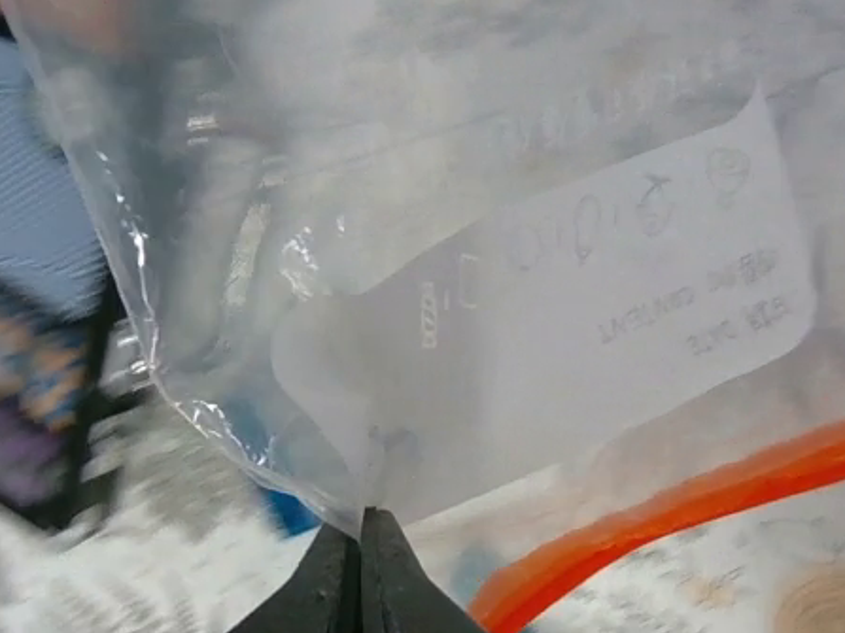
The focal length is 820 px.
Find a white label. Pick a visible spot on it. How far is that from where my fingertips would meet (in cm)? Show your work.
Where the fingertips would meet: at (362, 526), depth ~ 14.9 cm
White label: at (617, 293), depth ~ 26.9 cm
Forward = object depth - fingertip depth = 26.9 - 14.9 = 12.0 cm
Right of the fingertips ~ 8.3 cm
Down from the fingertips ~ -6.2 cm
Straight-line distance = sqrt(forward**2 + right**2 + down**2) = sqrt(12.0**2 + 8.3**2 + (-6.2)**2) = 15.9 cm
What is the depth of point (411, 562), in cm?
11.2
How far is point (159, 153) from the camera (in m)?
0.29
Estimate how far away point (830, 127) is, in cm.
23.5
